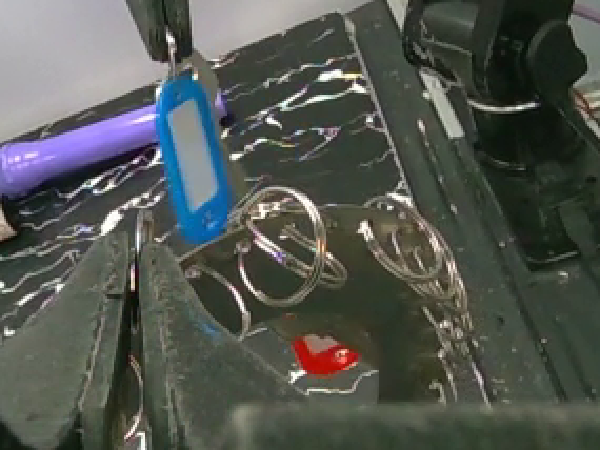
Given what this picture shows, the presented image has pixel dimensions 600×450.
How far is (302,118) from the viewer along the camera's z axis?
0.69 meters

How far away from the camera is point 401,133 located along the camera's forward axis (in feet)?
2.11

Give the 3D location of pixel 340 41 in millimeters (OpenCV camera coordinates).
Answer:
(34, -164, 742)

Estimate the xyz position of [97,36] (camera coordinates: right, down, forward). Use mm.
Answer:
(-195, -183, 773)

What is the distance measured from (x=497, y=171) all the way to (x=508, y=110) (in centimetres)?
6.2

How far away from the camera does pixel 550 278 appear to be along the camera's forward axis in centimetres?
52.0

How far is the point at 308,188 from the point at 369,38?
0.18 m

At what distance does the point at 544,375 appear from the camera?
486 mm

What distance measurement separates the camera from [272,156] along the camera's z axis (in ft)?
2.18

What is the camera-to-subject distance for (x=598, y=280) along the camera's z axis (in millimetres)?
506

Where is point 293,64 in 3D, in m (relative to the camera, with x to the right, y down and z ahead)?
(-0.007, -0.144, 0.740)

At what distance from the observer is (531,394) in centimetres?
48.0

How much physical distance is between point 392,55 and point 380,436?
0.71 m

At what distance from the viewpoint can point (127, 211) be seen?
0.68 meters

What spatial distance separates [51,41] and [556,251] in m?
0.50

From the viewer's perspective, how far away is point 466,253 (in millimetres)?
554

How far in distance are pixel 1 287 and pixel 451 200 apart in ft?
1.20
